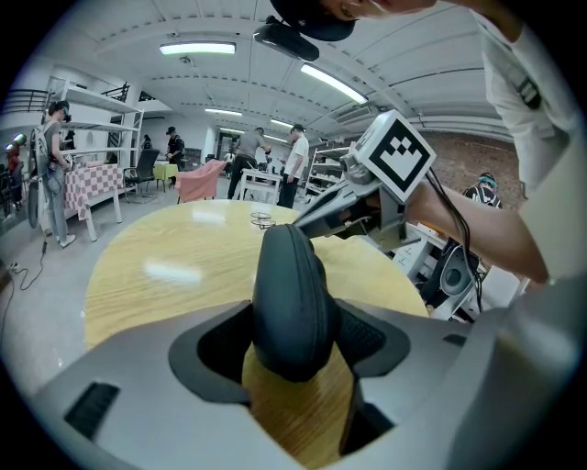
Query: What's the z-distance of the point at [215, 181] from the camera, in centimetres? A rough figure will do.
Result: Somewhere near 194 cm.
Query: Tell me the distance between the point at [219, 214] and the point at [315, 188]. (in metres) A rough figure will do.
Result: The distance is about 4.32 m.
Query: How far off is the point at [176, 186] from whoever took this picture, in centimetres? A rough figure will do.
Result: Looks like 176 cm.
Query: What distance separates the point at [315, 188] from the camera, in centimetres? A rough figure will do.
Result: The point at [315, 188] sits about 431 cm away.
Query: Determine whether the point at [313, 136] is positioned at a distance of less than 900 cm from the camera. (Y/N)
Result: Y
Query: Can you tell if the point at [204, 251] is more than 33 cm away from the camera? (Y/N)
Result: N
